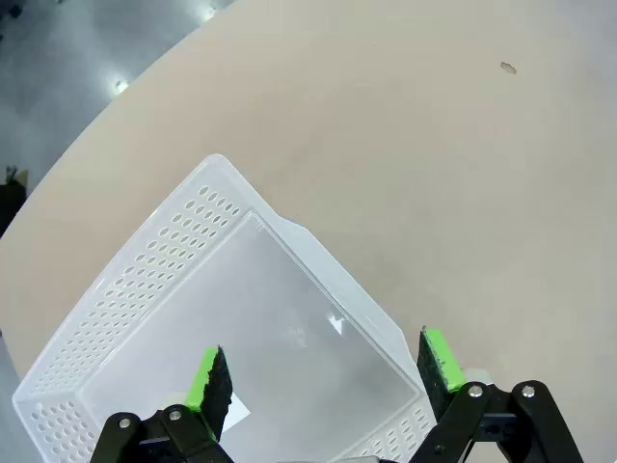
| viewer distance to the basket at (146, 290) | 23.9 cm. |
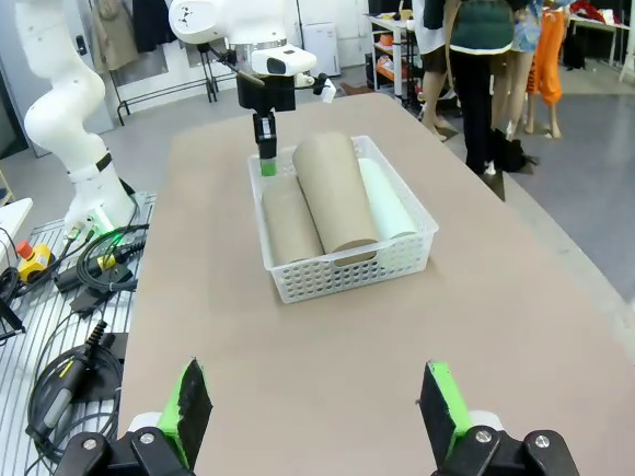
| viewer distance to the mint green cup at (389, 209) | 50.3 cm. |
